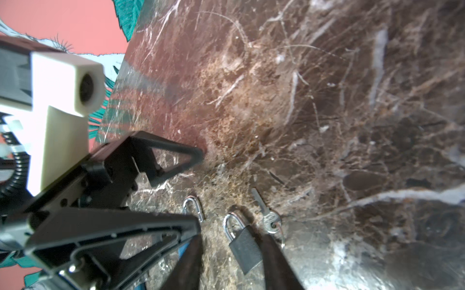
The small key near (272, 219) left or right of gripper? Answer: Right
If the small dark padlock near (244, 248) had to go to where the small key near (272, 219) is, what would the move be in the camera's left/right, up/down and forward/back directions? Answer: Right 2.3 centimetres, up 2.7 centimetres, back 0.6 centimetres
